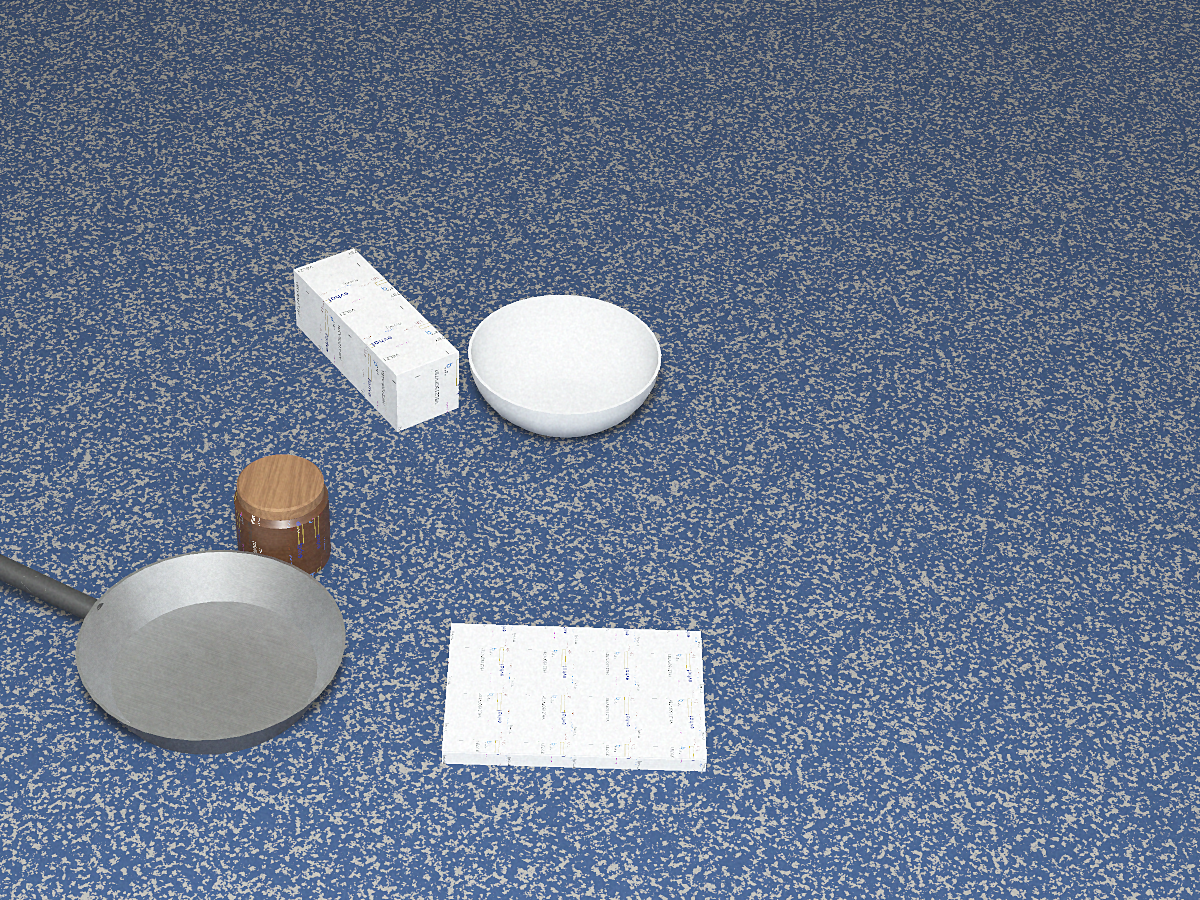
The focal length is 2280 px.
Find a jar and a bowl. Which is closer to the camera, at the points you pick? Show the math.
Jar: at (284, 511), depth ≈ 211.3 cm
Bowl: at (564, 364), depth ≈ 243.4 cm
Compare the depths: 211.3 < 243.4
Closer to the camera: jar
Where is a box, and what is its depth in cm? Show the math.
Position in the image: (377, 339)
Edge pixels: (341, 371), (411, 305)
Apparent span = √((411 - 341)² + (371 - 305)²) = 96 px
Actual span ≈ 10.3 cm
Depth = focal length × actual span / apparent span = 2280 × 10.3 / 96 = 244.6 cm
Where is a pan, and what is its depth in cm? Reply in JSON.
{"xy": [202, 646], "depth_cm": 210.2}
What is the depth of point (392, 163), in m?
2.728
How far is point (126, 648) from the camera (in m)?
2.096
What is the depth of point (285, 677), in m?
2.076
